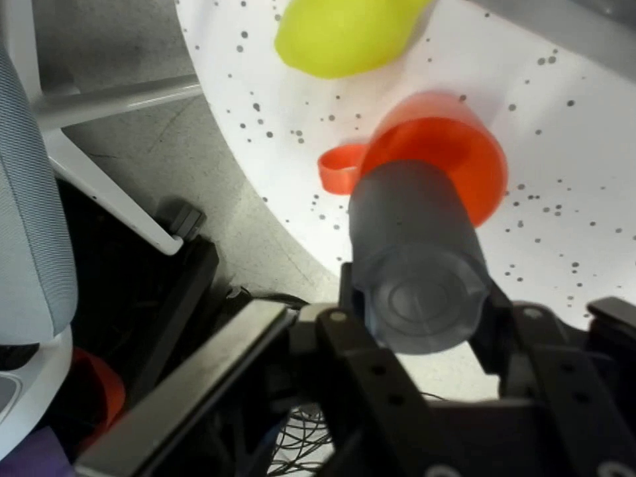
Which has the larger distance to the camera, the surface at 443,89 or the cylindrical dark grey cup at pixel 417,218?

The surface at 443,89 is the farther one.

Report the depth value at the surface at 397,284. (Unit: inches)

The surface at 397,284 sits about 5.7 inches away.

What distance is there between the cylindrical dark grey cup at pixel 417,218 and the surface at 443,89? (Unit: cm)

~8.1 centimeters

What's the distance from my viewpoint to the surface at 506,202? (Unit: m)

0.229 meters.

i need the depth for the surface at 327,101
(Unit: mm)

It's about 218 millimeters away.

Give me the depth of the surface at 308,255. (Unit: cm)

Approximately 96.5 centimeters.

